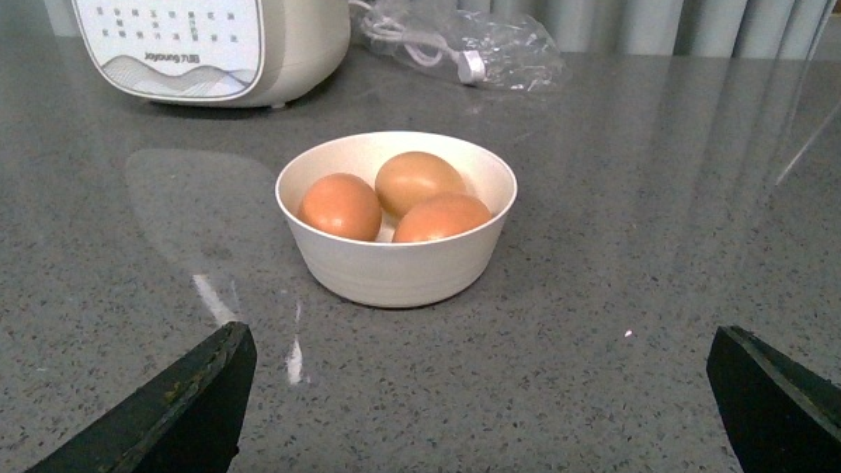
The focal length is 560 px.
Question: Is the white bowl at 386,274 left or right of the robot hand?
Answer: left

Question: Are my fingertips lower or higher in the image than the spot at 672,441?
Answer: higher

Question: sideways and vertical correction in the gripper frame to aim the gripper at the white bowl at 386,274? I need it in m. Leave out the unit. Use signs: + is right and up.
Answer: [-0.025, -0.074]

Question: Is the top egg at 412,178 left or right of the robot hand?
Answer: left

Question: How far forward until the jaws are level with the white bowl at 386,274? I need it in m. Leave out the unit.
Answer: 0.121

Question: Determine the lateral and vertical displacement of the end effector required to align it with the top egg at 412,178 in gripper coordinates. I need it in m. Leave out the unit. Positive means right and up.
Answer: [-0.016, -0.061]

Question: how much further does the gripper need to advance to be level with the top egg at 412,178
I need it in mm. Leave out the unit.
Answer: 187

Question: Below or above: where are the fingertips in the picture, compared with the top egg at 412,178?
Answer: below

